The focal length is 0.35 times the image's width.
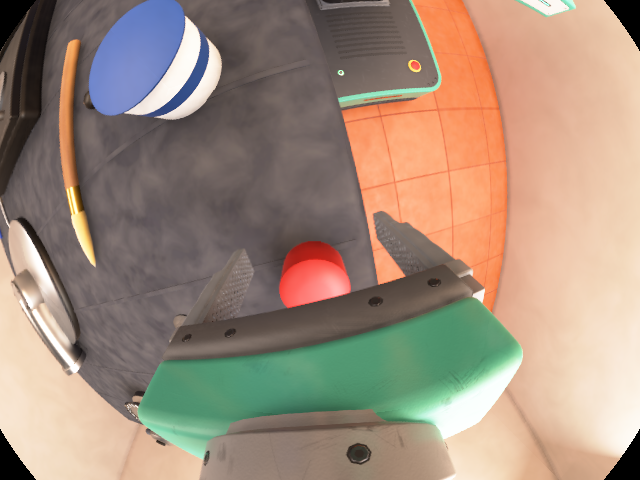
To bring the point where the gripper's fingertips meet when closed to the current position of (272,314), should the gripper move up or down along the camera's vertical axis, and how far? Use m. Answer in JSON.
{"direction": "down", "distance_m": 0.023}

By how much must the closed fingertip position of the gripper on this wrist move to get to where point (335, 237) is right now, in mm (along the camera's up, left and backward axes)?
(6, -25, -59)

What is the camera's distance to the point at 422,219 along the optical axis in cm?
101.3

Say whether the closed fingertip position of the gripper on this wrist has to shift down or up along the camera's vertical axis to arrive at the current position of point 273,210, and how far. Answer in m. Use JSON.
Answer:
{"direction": "up", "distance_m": 0.034}

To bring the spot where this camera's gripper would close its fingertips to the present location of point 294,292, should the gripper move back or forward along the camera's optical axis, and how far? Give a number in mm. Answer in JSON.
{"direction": "forward", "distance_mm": 20}

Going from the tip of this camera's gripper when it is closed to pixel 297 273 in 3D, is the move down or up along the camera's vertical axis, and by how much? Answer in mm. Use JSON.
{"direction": "down", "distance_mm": 27}

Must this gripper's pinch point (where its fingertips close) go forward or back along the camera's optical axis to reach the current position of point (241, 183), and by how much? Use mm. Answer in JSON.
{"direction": "forward", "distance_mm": 31}

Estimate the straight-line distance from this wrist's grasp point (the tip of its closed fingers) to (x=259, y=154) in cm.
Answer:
10.5

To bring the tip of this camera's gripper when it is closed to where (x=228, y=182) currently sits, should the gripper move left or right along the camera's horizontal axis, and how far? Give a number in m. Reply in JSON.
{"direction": "left", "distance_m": 0.088}

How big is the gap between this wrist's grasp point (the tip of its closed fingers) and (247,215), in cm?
8.8

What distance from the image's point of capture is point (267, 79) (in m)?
0.178

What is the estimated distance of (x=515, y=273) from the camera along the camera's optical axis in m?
1.028

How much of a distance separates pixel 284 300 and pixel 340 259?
0.072 meters

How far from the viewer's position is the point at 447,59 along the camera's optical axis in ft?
2.329

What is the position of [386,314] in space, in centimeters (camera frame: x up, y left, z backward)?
(-2.2, -1.9, -6.0)

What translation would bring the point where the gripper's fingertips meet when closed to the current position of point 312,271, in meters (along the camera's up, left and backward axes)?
(-0.025, -0.001, -0.014)

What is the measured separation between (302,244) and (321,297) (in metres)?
0.063

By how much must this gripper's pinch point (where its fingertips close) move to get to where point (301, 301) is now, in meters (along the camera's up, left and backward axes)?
(-0.056, 0.010, -0.024)

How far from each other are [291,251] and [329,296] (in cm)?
6.6

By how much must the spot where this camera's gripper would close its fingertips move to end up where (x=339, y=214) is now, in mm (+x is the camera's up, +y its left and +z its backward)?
(30, -28, -50)
